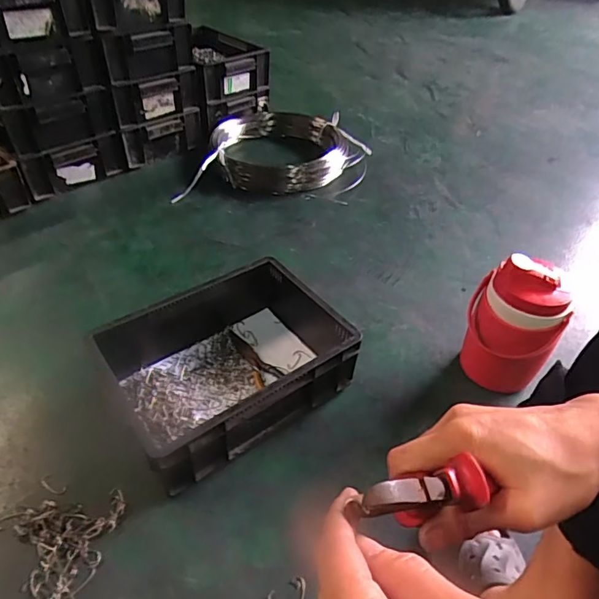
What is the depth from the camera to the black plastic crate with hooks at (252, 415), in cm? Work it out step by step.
Opposite edges: (142, 446), (352, 324)
Physical size parallel to the image plane ~ 38.0 cm
Apparent size = sqrt((352 - 142)**2 + (446 - 324)**2) = 243 px
Focal length ~ 470 px
Distance = focal length * physical size / apparent size = 470 * 38.0 / 243 = 73.5 cm
